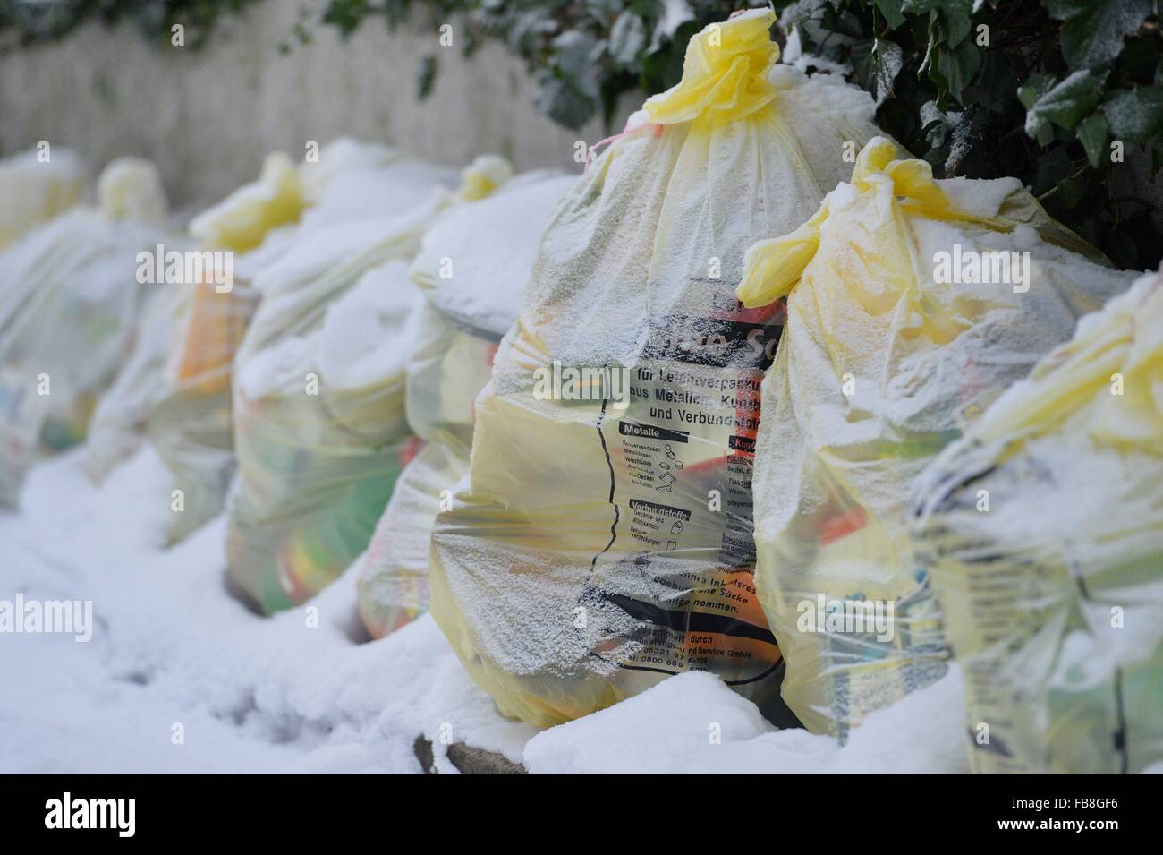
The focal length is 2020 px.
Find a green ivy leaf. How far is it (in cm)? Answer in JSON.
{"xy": [1065, 102], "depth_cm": 172.3}
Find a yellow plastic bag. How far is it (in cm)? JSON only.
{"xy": [650, 405], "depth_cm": 191.4}
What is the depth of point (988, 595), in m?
1.560
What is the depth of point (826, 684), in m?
1.797
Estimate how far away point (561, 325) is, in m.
1.973
